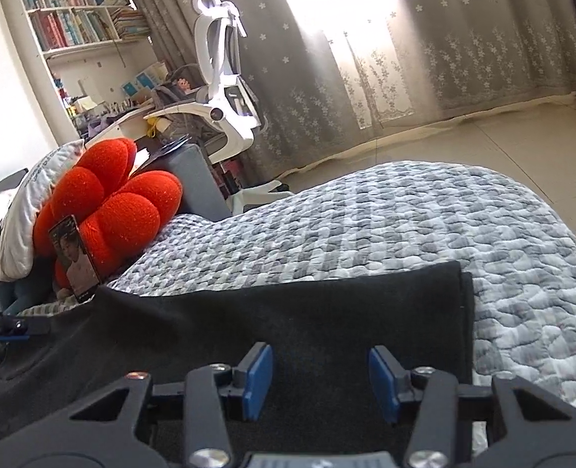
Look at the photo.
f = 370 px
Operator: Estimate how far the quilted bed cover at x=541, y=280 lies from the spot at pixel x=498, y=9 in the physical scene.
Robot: Roughly 2.05 m.
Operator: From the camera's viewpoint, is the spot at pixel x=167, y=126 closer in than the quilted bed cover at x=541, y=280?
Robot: No.
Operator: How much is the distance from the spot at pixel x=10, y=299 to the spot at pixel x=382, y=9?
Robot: Roughly 2.06 m.
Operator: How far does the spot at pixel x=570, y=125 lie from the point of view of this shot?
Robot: Roughly 1.36 m.
